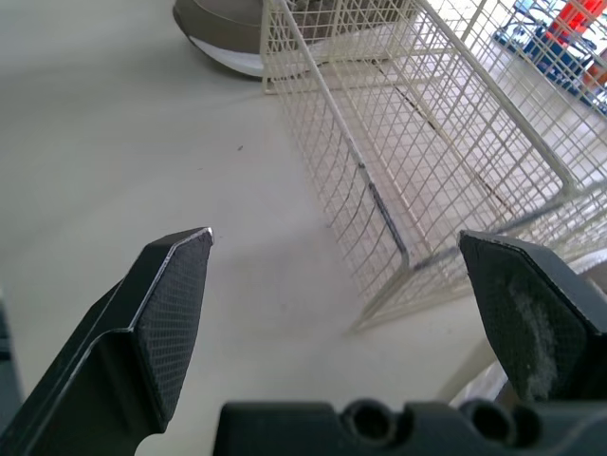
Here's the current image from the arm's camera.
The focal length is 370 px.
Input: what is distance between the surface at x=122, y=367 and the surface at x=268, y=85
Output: 347 mm
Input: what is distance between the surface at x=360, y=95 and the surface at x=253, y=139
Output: 133 mm
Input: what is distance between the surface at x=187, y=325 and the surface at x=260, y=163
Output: 248 mm
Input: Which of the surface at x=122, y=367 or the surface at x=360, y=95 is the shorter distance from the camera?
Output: the surface at x=122, y=367
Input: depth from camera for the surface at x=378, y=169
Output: 333 mm
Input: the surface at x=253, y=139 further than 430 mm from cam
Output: nope
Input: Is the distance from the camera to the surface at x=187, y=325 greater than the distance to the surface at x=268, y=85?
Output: nope
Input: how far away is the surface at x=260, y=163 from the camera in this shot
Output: 316 mm
